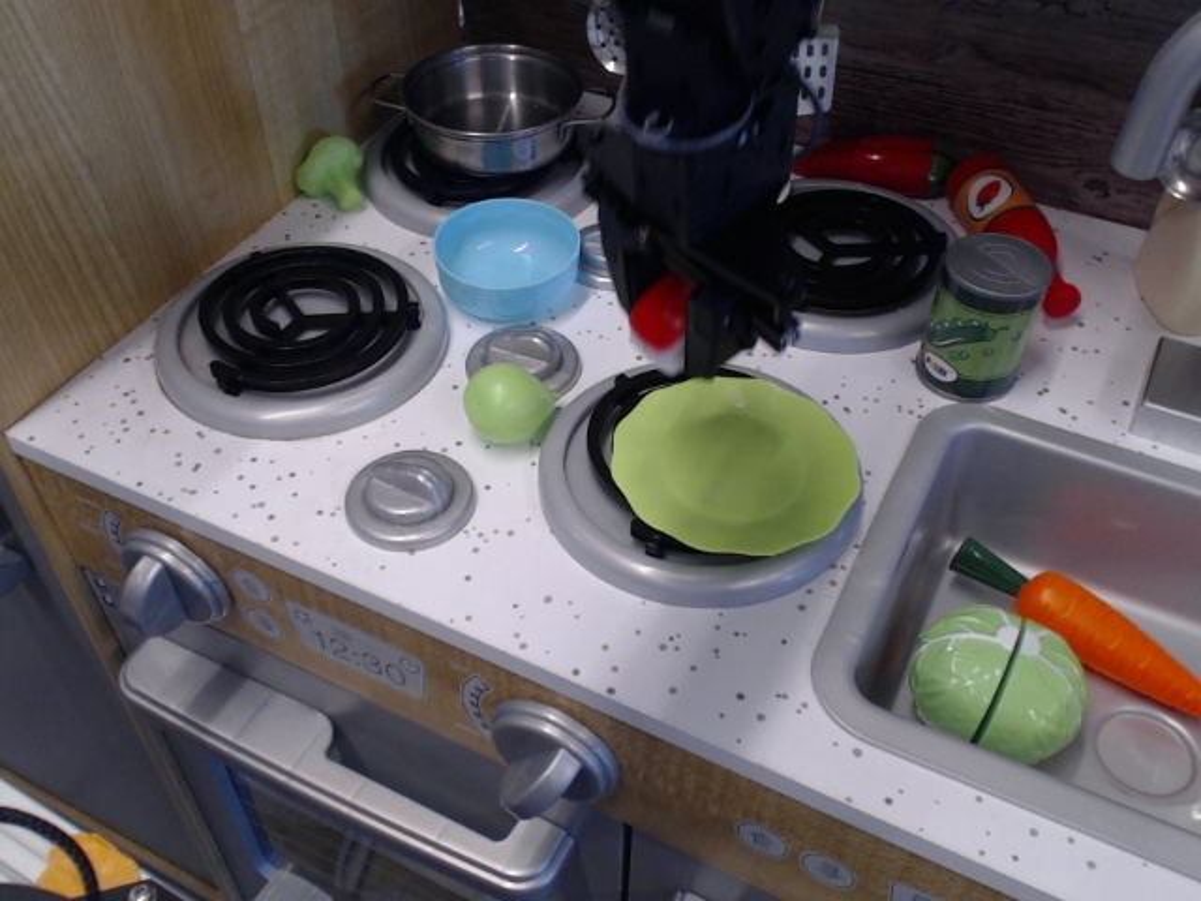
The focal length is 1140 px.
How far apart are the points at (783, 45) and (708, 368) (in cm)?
12.0
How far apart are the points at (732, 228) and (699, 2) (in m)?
0.080
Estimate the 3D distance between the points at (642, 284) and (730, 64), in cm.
12.0
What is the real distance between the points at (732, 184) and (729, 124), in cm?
3.1
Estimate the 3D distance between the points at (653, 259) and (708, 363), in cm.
4.7
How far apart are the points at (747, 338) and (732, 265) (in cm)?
6.0
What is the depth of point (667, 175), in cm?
34.5
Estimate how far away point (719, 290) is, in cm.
36.9
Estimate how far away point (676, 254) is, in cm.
38.6
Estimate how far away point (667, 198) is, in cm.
35.4
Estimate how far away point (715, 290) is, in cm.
37.0
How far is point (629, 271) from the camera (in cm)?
41.0
